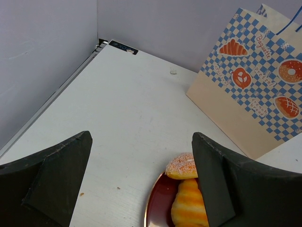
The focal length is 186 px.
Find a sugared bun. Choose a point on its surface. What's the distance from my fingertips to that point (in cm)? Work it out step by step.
Where the fingertips would meet: at (140, 136), depth ~ 14.9 cm
Sugared bun: at (181, 165), depth ~ 38.0 cm
Forward = object depth - fingertip depth = 38.0 - 14.9 = 23.1 cm
Right of the fingertips ~ 7.6 cm
Down from the fingertips ~ 8.6 cm
Distance = sqrt(forward**2 + right**2 + down**2) = sqrt(23.1**2 + 7.6**2 + 8.6**2) = 25.8 cm
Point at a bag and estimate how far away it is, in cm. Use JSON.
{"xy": [255, 89], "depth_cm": 43.1}
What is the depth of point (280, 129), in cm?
42.0
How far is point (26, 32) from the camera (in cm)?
38.5
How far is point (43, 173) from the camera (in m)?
0.081
